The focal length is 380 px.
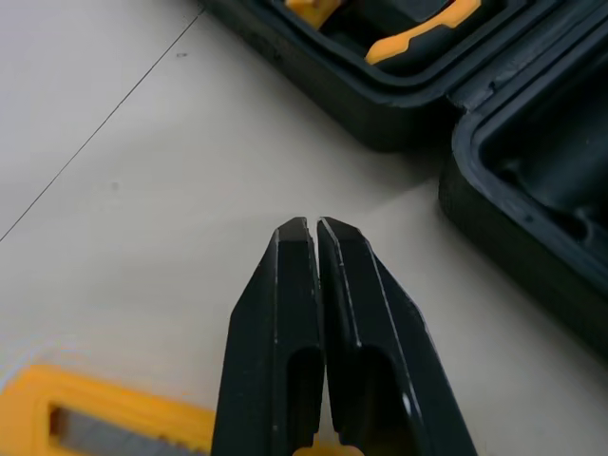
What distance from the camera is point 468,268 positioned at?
0.348 ft

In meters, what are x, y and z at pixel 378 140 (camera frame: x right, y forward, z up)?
(0.024, 0.120, 0.028)

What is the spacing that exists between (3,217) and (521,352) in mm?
203

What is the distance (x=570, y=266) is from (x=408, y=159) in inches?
2.20

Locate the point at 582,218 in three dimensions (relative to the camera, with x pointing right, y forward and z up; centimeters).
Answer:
(7.2, 9.5, 0.2)

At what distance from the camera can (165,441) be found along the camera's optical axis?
102 millimetres

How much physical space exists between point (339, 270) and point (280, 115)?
89 mm

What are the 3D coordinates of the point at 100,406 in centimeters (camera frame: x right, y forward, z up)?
(-6.2, 11.1, -5.4)

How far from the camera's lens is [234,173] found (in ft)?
0.451

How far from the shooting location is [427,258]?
109mm

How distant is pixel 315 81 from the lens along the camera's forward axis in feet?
0.412

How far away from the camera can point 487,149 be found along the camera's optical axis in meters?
0.101

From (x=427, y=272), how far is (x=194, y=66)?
0.135m

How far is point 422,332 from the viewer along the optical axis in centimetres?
6.1

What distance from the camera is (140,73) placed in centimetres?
17.8

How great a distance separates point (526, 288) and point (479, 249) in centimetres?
1.6

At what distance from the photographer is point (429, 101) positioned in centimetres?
10.4

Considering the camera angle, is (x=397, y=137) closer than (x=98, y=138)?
Yes

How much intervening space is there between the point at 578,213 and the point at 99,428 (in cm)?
14.7

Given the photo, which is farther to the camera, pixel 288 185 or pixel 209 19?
pixel 209 19
